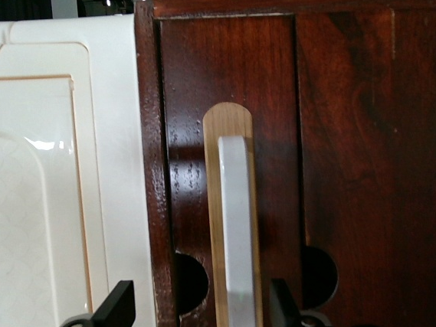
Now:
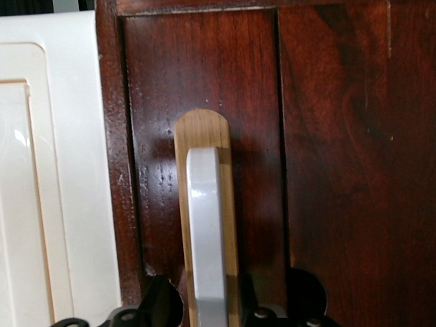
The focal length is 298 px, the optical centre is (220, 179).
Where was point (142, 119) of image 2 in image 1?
[174, 111]
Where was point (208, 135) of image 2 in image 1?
[234, 125]
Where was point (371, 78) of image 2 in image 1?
[377, 77]
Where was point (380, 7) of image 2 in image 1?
[385, 15]
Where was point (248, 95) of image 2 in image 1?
[269, 91]
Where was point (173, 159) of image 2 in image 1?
[201, 148]
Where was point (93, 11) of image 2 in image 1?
[132, 15]
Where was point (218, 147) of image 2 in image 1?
[243, 136]
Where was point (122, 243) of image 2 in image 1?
[154, 223]
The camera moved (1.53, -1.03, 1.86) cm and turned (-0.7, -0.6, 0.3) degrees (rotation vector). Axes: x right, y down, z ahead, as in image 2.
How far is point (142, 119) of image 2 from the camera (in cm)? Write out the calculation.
Match in image 1: (174, 111)
Lens distortion: small
Without the rotation = (174, 111) rotated by (0.7, 0.6, -0.3) degrees = (177, 108)
Shift in x = 177 − 142 = 35 px
Pixels from centre = 177 − 220 = -43 px
Depth = (focal length × move right − pixels from centre × move ahead) / shift = (298 × 1.53 − (-43) × 1.86) / 35 = (455.94 − (-79.98)) / 35 = 535.92 / 35 = 15.3 cm
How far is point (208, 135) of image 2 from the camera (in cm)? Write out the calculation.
Match in image 1: (234, 125)
Lens distortion: small
Without the rotation = (234, 125) rotated by (0.7, 0.6, -0.3) degrees = (237, 121)
Shift in x = 237 − 208 = 29 px
Pixels from centre = 237 − 220 = 17 px
Depth = (focal length × move right − pixels from centre × move ahead) / shift = (298 × 1.53 − 17 × 1.86) / 29 = (455.94 − 31.62) / 29 = 424.32 / 29 = 14.6 cm
